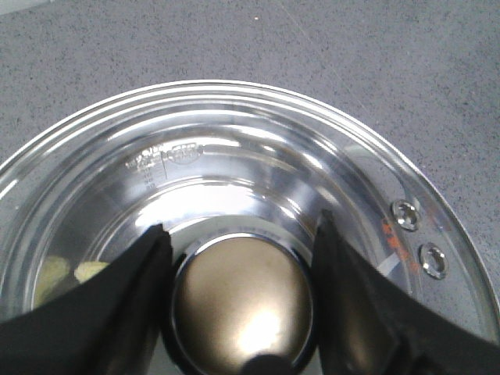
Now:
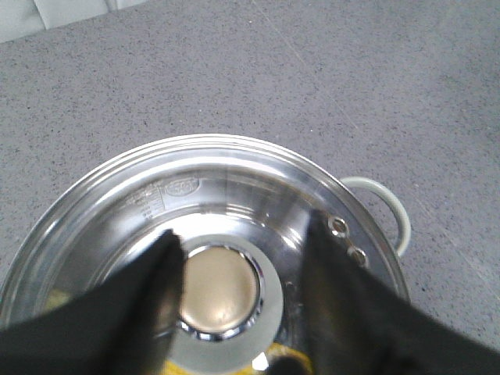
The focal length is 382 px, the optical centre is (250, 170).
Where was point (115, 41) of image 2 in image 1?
[119, 14]
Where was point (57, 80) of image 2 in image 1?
[60, 51]
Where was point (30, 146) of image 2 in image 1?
[31, 116]
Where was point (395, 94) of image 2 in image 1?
[403, 75]
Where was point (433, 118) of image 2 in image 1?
[442, 99]
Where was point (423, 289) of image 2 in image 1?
hidden
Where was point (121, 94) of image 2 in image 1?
[124, 67]
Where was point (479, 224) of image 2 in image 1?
[485, 205]
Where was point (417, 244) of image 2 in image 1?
hidden
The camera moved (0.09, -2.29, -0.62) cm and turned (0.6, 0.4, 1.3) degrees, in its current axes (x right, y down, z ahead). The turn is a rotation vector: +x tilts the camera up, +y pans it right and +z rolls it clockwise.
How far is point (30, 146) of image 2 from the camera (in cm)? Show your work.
Same point in image 1: (31, 116)
Lens distortion: small
Without the rotation = (31, 116) rotated by (-0.6, -0.4, -1.3) degrees = (27, 125)
Shift in y = 125 - 146 = -21 px
Pixels from centre = 125 - 170 = -45 px
Depth = (focal length × move down - pixels from centre × move ahead) / shift = (382 × (-2.29) - (-45) × (-0.62)) / (-21) = (-874.78 - 27.9) / (-21) = -902.68 / (-21) = 43.0 cm
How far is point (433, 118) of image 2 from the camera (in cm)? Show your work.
Same point in image 1: (442, 99)
Lens distortion: small
Without the rotation = (442, 99) rotated by (-0.6, -0.4, -1.3) degrees = (437, 99)
Shift in y = 99 - 118 = -19 px
Pixels from centre = 99 - 170 = -71 px
Depth = (focal length × move down - pixels from centre × move ahead) / shift = (382 × (-2.29) - (-71) × (-0.62)) / (-19) = (-874.78 - 44.02) / (-19) = -918.8 / (-19) = 48.4 cm
